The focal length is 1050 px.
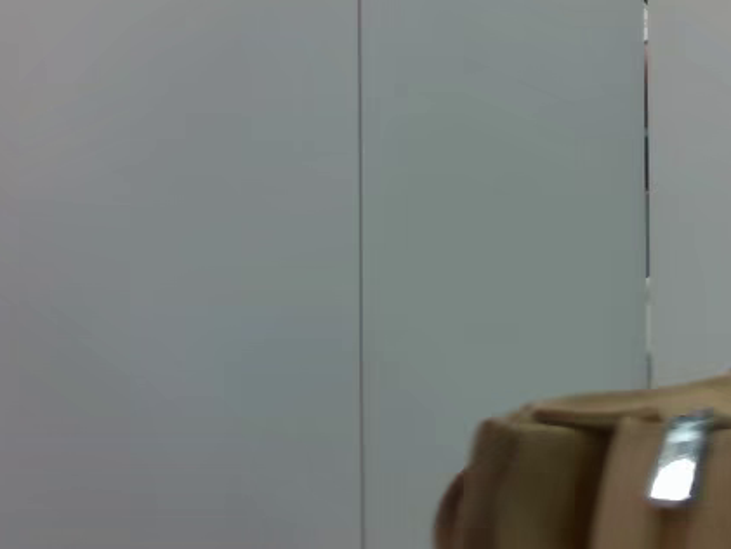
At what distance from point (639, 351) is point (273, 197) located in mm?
500

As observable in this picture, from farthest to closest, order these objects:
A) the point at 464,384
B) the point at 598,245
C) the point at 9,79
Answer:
the point at 598,245, the point at 464,384, the point at 9,79

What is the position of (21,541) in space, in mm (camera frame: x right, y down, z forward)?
(-157, 122, 481)

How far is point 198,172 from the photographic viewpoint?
56.5 cm

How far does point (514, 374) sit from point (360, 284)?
0.653 ft

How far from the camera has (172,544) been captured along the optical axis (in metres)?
0.550

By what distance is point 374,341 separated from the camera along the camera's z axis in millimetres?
682

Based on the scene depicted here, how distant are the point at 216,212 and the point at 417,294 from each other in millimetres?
193

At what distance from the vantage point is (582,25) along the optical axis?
910 millimetres

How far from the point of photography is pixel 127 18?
529 millimetres

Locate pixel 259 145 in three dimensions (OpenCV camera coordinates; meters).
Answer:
(-0.060, -0.074, 0.602)

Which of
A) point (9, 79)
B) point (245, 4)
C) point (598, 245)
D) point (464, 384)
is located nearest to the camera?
point (9, 79)

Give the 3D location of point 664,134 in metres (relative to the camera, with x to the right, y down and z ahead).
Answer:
(0.280, -0.131, 1.006)

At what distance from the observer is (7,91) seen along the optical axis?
0.476 m

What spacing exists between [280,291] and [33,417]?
0.173 metres

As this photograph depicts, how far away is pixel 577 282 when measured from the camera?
2.949 feet

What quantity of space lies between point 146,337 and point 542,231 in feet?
1.356

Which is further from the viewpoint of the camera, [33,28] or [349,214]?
[349,214]

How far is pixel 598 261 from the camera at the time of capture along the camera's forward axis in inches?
36.65

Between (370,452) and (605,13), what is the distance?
481 mm

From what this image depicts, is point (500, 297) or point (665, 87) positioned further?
point (665, 87)

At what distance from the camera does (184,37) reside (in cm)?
55.9

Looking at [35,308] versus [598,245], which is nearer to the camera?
[35,308]
